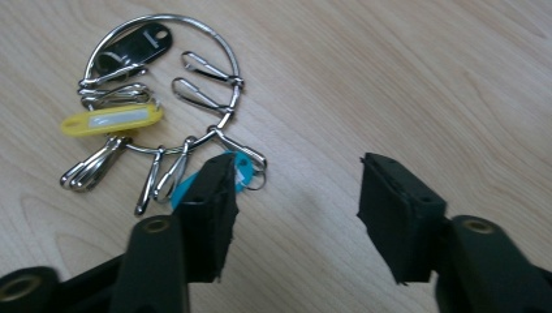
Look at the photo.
Is point (447, 120) nearer to the point the photo was taken from than the yellow tag at (112, 120)? True or false?
=> false
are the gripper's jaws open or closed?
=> they're open, with a clear gap between them.
i need the depth for the black tag at (139, 43)
Roughly is fine. Tell me briefly.
=> Looks like 16 centimeters.
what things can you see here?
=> a large metal ring, metal clips, a black tag, a yellow tag, a blue tag and two black gripper jaws on a wood-grain surface.
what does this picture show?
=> a robot gripper over a light wood-look surface, near a big metal ring holding several metal clips and a few colored tags.
What's the difference between how far point (132, 60) is and how far point (438, 230) is from the camera? Roughly is fine. Answer in a sentence.
=> It's 9 centimeters farther away.
Does point (361, 28) or point (261, 251) sit farther from the camera? Answer in a sentence.
=> Point (361, 28) is the farther one.
